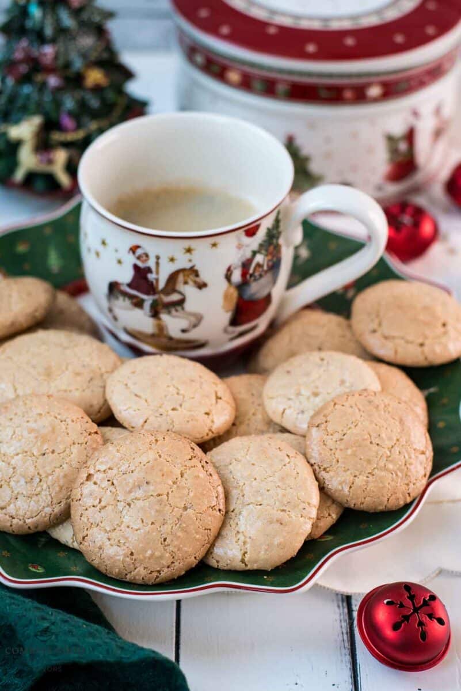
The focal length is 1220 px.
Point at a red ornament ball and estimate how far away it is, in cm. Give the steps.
Position in the image: (404, 626)
Edges: (364, 598), (445, 654)
Apparent size = sqrt((445 - 364)^2 + (654 - 598)^2) = 98 px
Real size: about 3.5 cm
Depth = focal length * real size / apparent size = 1220 * 3.5 / 98 = 43.6 cm
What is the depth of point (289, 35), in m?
0.559
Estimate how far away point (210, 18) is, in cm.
57.3
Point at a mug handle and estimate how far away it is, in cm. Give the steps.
Position in the image: (345, 266)
Edges: (280, 322), (359, 190)
Apparent size = sqrt((359 - 280)^2 + (322 - 190)^2) = 154 px
Real size: about 6.2 cm
Depth = focal length * real size / apparent size = 1220 * 6.2 / 154 = 49.1 cm
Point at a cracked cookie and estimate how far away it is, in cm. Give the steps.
Position in the image: (147, 507)
Edges: (87, 560), (205, 455)
Apparent size = sqrt((205 - 87)^2 + (560 - 455)^2) = 158 px
Real size: about 5.4 cm
Depth = focal length * real size / apparent size = 1220 * 5.4 / 158 = 41.7 cm
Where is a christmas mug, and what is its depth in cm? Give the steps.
Position in the image: (212, 259)
Edges: (82, 224), (382, 249)
Apparent size = sqrt((382 - 82)^2 + (249 - 224)^2) = 301 px
Real size: about 12.2 cm
Depth = focal length * real size / apparent size = 1220 * 12.2 / 301 = 49.4 cm
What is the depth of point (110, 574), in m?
0.418
